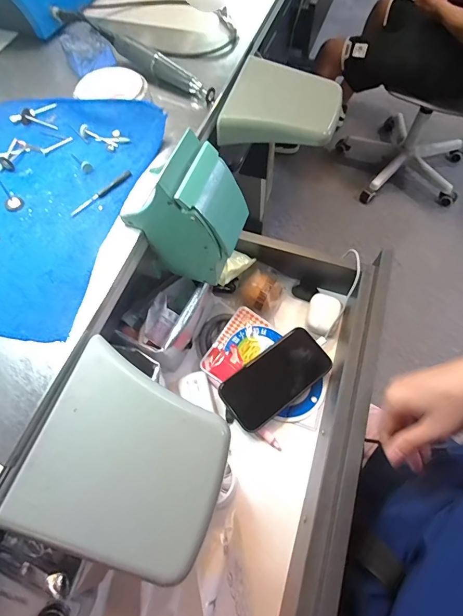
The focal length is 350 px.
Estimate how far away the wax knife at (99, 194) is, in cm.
37.8
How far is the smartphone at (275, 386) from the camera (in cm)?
45.3
